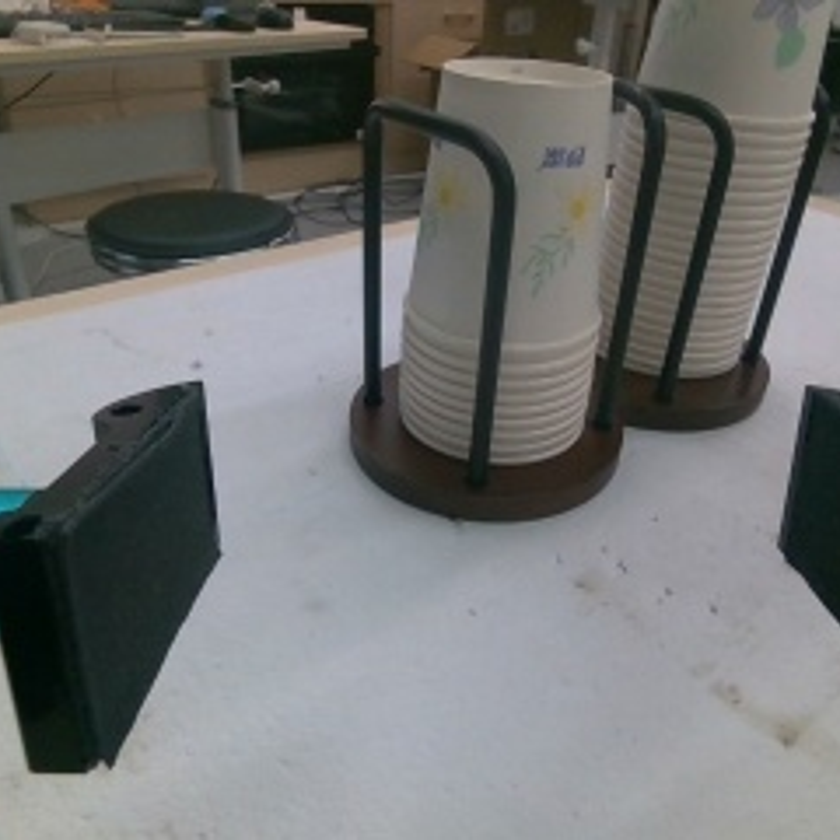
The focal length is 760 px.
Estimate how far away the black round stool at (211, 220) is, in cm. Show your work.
Physical span ≈ 29.3 cm
Opposite edges: (93, 244), (282, 207)
Apparent span = √((282 - 93)² + (244 - 207)²) = 193 px
Depth = focal length × physical span / apparent span = 760 × 29.3 / 193 = 115.4 cm
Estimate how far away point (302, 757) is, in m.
0.185
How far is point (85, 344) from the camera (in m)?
0.361
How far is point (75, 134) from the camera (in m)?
1.666
